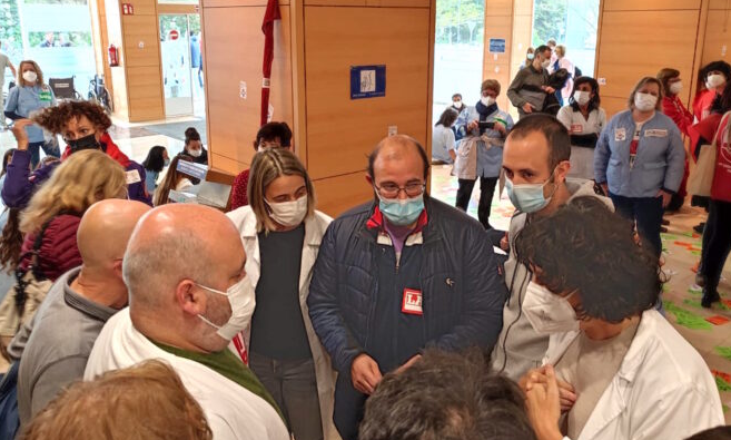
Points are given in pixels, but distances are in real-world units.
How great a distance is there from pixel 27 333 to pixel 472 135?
216 inches

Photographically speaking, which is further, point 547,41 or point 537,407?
point 547,41

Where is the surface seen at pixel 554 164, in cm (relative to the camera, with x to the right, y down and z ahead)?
(76, -22, 253)

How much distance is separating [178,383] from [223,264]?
1.72ft

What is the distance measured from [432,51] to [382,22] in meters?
0.69

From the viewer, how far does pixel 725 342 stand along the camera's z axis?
4659 mm

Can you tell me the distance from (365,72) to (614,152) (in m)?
2.22

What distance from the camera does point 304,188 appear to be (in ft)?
8.83

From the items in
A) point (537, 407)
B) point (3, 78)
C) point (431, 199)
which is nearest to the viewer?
point (537, 407)

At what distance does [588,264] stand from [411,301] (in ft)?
3.11

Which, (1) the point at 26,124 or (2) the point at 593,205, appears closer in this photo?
(2) the point at 593,205

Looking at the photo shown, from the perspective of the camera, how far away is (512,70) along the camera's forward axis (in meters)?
15.1

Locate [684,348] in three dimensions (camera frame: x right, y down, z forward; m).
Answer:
(0.77, 0.31, 1.53)

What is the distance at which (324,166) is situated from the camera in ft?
16.5

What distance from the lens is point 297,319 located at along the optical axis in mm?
2696

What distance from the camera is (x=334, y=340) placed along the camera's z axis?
2444 mm

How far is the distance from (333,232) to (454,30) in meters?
15.9

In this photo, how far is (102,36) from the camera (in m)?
16.0

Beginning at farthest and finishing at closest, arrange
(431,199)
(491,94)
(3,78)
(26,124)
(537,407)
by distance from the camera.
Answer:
(3,78) → (491,94) → (26,124) → (431,199) → (537,407)

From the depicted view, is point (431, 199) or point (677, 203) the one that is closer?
point (431, 199)

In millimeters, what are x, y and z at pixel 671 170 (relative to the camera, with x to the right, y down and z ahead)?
(2479, -396, 5123)

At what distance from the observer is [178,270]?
154cm

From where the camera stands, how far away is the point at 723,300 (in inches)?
213
